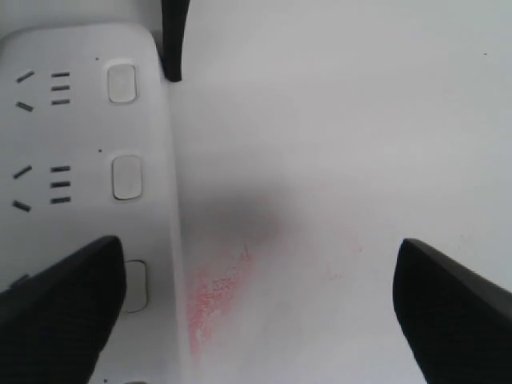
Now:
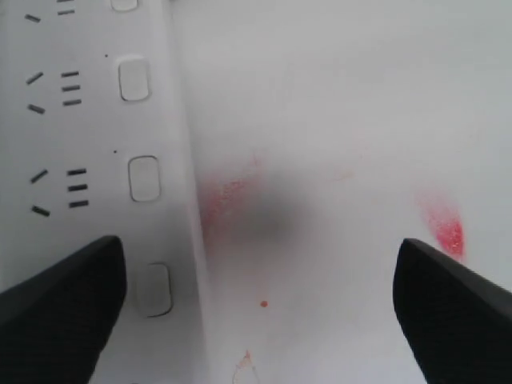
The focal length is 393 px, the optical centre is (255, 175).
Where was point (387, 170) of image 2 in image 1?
[380, 267]
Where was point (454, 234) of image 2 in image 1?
hidden
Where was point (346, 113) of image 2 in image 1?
[338, 206]
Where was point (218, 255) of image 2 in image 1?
[205, 358]
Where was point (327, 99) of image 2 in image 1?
[320, 191]
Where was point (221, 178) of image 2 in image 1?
[210, 272]
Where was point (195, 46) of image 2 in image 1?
[190, 133]
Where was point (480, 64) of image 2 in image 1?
[469, 162]
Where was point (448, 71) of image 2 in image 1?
[439, 168]
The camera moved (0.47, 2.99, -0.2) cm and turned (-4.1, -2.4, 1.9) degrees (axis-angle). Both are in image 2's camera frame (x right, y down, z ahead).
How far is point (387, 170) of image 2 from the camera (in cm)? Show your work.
In image 1: (380, 267)
Lens distortion: small
Corrected for the turn = (380, 267) rotated by (4.1, 2.4, -1.9) degrees = (399, 234)
Parallax in y = 234 − 170 = 64 px
Pixels from centre = 234 − 175 = 59 px
Depth = (focal length × move down − pixels from centre × move ahead) / parallax = (393 × 2.99 − 59 × (-0.2)) / 64 = (1175.07 − (-11.8)) / 64 = 1186.87 / 64 = 18.5 cm
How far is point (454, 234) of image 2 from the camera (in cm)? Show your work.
In image 1: hidden, so can't triangulate
Estimated depth ≈ 17.8 cm
